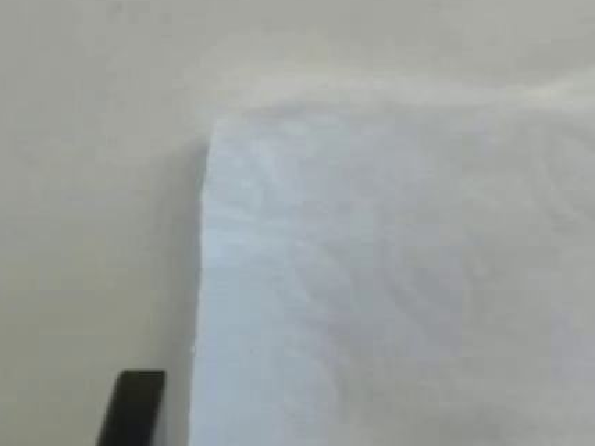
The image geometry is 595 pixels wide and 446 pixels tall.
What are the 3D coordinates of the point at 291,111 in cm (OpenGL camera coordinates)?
(-0.1, 2.2, -20.4)

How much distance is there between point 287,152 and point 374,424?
0.074 metres

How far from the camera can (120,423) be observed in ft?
0.441

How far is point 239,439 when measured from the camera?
0.781ft

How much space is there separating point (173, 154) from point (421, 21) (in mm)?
55

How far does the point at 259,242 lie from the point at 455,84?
2.01 inches

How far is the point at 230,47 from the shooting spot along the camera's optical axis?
0.646 ft

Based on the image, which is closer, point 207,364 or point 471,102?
point 471,102

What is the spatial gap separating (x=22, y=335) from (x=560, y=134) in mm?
121

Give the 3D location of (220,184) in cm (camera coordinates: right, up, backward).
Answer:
(-1.6, 0.8, -20.9)

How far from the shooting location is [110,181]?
8.11 inches

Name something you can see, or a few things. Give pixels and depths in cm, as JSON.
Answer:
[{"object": "napkin", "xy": [462, 275], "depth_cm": 22.5}]

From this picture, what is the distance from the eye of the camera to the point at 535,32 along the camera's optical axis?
0.666 ft

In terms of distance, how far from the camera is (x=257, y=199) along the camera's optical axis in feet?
0.694

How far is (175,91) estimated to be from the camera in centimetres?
19.9

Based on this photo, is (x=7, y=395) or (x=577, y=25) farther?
(x=7, y=395)

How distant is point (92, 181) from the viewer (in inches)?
8.09
